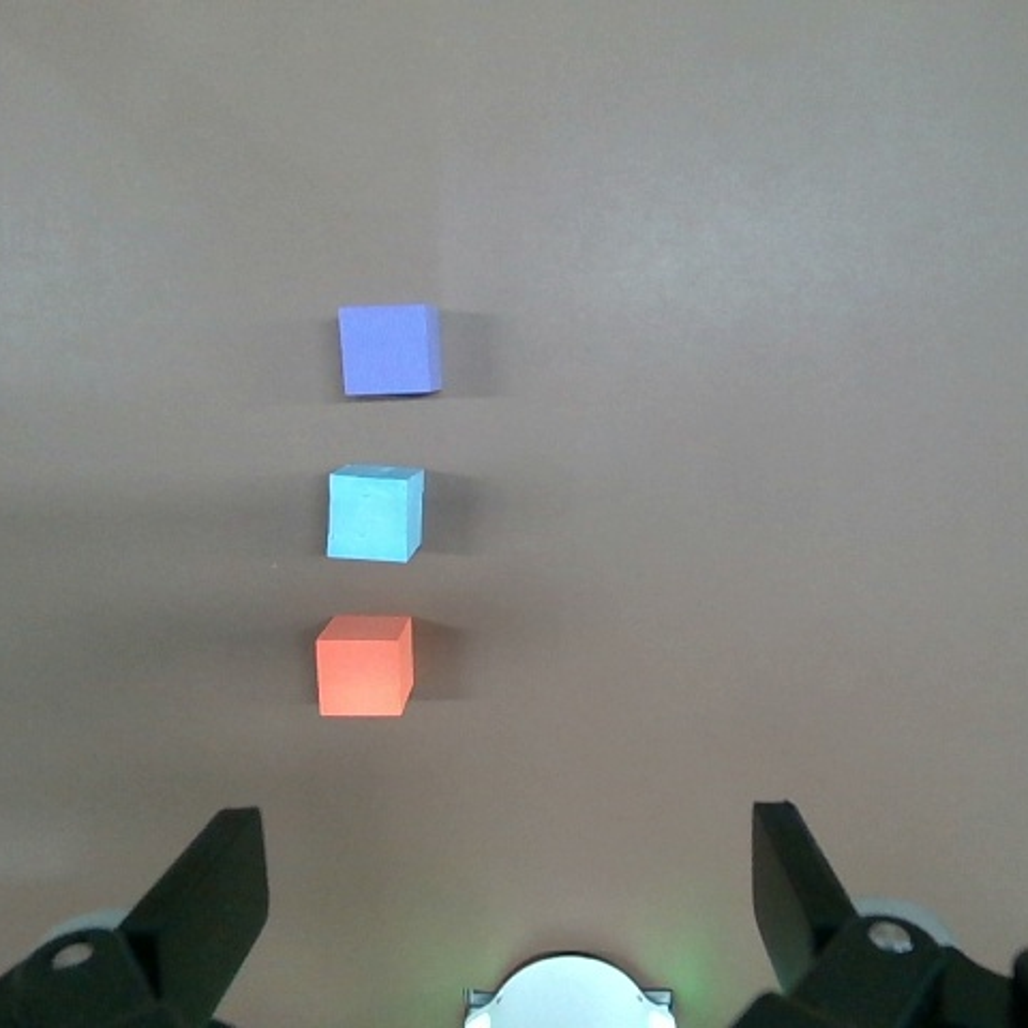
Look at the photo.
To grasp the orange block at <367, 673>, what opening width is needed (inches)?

about 3 inches

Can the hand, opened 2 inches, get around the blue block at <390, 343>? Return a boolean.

false

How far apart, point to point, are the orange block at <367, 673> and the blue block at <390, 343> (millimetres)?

about 244 millimetres

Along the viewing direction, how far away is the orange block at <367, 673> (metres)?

about 0.62 metres

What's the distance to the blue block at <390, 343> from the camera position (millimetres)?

about 571 millimetres

